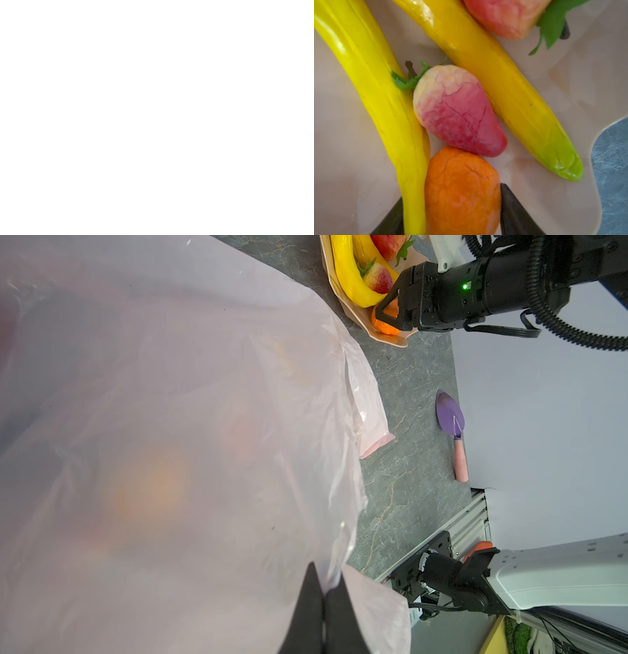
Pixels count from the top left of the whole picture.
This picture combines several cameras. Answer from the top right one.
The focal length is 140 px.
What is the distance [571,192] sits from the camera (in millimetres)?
102

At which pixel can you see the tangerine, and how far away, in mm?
(460, 165), 76 mm

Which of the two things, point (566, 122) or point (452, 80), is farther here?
point (566, 122)

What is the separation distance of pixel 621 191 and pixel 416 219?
0.830 feet

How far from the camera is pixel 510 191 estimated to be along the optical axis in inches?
3.62

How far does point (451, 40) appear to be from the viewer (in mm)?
82

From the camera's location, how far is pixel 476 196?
0.239ft

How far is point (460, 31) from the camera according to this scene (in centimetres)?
8.1

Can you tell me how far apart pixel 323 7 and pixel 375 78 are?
3.6cm

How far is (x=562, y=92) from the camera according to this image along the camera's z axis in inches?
4.32

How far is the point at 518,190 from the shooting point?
113mm

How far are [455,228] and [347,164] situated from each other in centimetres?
8.7

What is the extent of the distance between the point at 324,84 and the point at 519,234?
0.464ft

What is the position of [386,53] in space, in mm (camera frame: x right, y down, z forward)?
(-48, -34, 73)

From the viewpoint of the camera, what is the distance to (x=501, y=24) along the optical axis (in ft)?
0.242

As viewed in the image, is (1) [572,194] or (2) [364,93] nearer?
(2) [364,93]

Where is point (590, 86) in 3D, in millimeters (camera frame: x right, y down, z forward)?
(77, -19, 101)
